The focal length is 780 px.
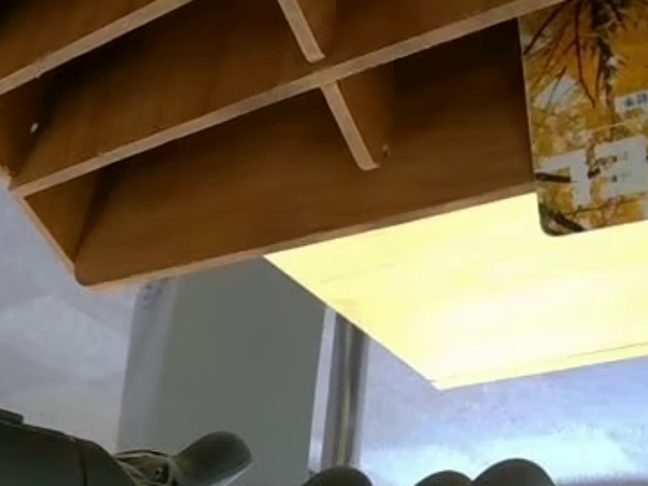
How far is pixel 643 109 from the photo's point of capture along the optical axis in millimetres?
143

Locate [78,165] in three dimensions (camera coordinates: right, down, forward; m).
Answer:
(-0.060, -0.019, 0.189)

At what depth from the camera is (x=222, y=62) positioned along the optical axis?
0.585ft

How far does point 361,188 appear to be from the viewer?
176 mm

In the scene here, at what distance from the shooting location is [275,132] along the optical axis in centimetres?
20.1

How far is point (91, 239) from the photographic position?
0.218m

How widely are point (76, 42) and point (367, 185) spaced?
2.76 inches

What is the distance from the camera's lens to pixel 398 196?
0.169m

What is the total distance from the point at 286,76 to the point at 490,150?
0.045 metres

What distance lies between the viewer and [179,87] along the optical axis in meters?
0.182

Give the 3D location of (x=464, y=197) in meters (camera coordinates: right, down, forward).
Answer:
(0.028, -0.009, 0.161)

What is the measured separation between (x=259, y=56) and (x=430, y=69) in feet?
0.133

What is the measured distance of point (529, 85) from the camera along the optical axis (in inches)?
6.08

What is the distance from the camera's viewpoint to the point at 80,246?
219 millimetres

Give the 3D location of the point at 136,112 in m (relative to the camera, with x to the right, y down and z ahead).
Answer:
(-0.045, -0.031, 0.186)
